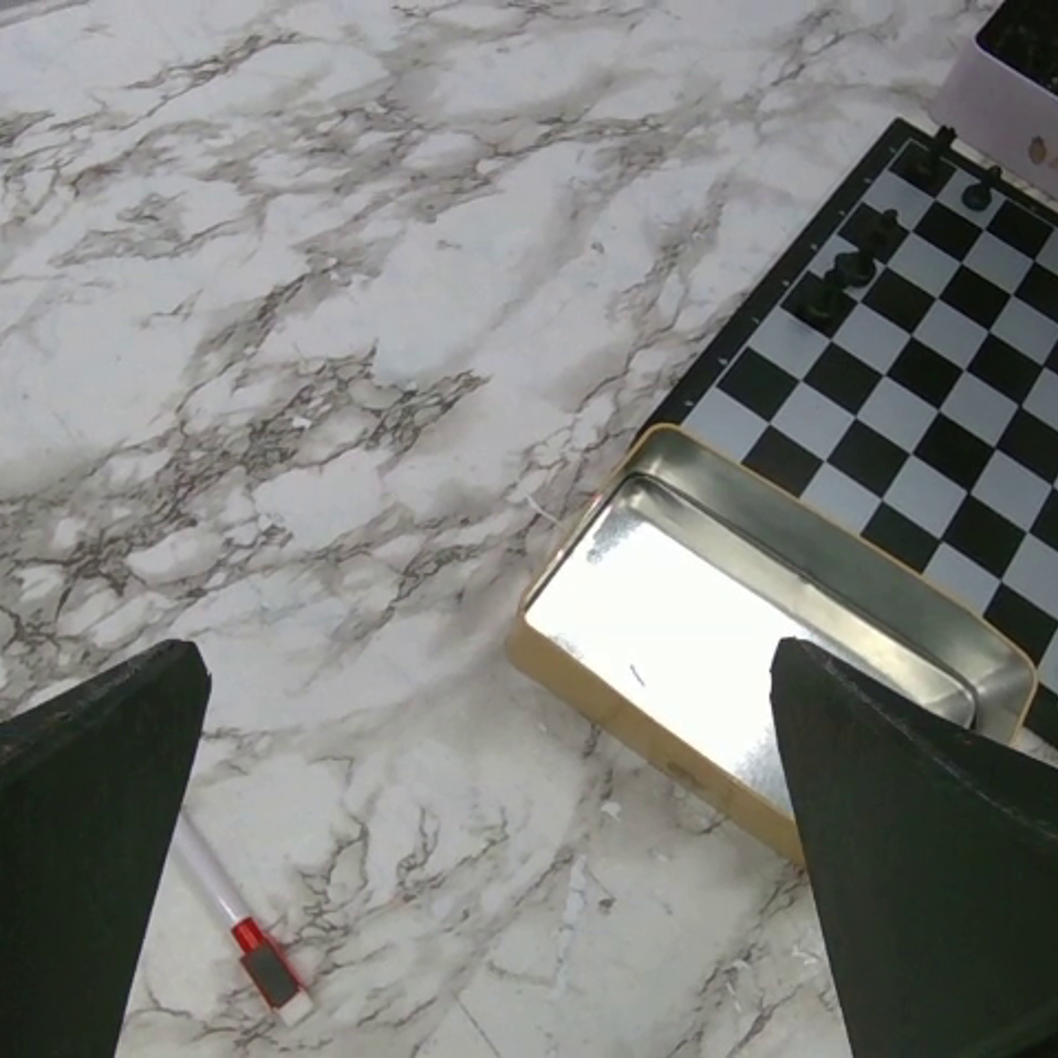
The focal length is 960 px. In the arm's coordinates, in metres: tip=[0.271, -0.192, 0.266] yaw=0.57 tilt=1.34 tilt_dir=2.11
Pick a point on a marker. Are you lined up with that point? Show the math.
Marker: pixel (265, 964)
Where the gripper would land, going straight down: (435, 875)
Offset right in the image: about -0.060 m
Offset up in the image: about -0.033 m
Image right, in the arm's axes = (cos(yaw), sin(yaw)) = (cos(0.57), sin(0.57)) = (0.842, 0.540)
Image up, in the arm's axes = (-sin(yaw), cos(yaw)) = (-0.540, 0.842)
Move = offset right * image right + offset up * image up = -0.060 * (0.842, 0.540) + (-0.033) * (-0.540, 0.842) = (-0.033, -0.060) m
Goal = tip + move = (0.271, -0.192) + (-0.033, -0.060) = (0.238, -0.252) m
Distance to move = sqrt((-0.033)^2 + (-0.060)^2) = 0.068 m
Lined up (within 0.02 m)? 0.068 >= 0.02, so no
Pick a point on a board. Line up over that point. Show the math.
Board: pixel (959, 413)
Where the gripper would land, going straight down: (435, 875)
Offset right in the image: about 0.250 m
Offset up in the image: about 0.216 m
Image right, in the arm's axes = (cos(yaw), sin(yaw)) = (cos(0.57), sin(0.57)) = (0.842, 0.540)
Image up, in the arm's axes = (-sin(yaw), cos(yaw)) = (-0.540, 0.842)
Move = offset right * image right + offset up * image up = 0.250 * (0.842, 0.540) + 0.216 * (-0.540, 0.842) = (0.094, 0.317) m
Goal = tip + move = (0.271, -0.192) + (0.094, 0.317) = (0.365, 0.125) m
Distance to move = sqrt(0.094^2 + 0.317^2) = 0.331 m
Lined up already (within 0.02 m)? 0.331 >= 0.02, so no
